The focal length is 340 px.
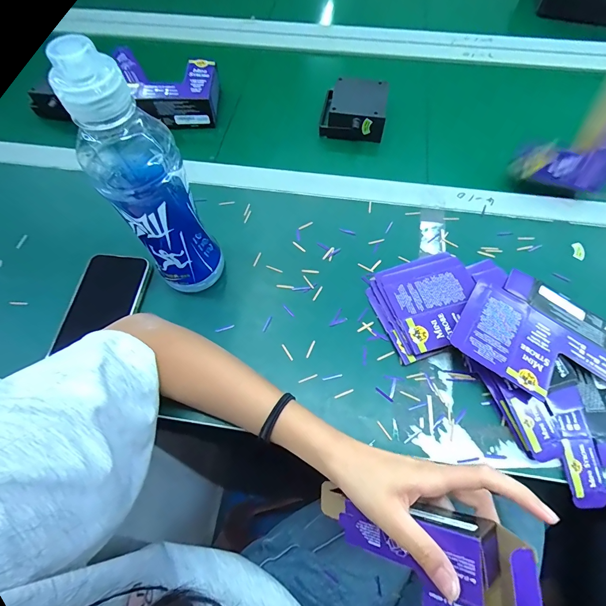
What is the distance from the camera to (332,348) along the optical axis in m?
0.36

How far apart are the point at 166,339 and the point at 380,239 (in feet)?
0.88

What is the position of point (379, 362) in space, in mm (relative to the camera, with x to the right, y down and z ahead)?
(79, 62, 351)

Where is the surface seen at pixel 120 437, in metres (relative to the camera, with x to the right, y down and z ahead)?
(-0.135, 0.099, 0.251)

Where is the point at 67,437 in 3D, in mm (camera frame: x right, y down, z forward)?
(-149, 85, 215)

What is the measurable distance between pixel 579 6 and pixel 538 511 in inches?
33.34

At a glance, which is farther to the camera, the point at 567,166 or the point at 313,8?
the point at 313,8

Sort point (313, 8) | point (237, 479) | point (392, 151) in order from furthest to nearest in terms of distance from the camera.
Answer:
point (313, 8) → point (237, 479) → point (392, 151)

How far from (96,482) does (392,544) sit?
0.21m

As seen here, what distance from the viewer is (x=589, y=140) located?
41.6cm

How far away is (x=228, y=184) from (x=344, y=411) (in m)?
0.32

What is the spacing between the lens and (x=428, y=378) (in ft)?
1.12

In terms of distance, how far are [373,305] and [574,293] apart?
222 millimetres

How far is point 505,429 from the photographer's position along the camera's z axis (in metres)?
0.32

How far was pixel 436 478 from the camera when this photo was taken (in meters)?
0.24

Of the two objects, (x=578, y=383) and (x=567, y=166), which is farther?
(x=567, y=166)

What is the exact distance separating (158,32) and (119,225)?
0.29 meters

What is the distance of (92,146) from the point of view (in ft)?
0.79

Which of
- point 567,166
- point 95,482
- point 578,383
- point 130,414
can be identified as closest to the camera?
point 95,482

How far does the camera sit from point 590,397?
0.33 metres

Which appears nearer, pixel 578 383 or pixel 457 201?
pixel 578 383

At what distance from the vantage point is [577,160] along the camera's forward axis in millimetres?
403

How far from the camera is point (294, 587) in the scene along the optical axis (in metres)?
0.37
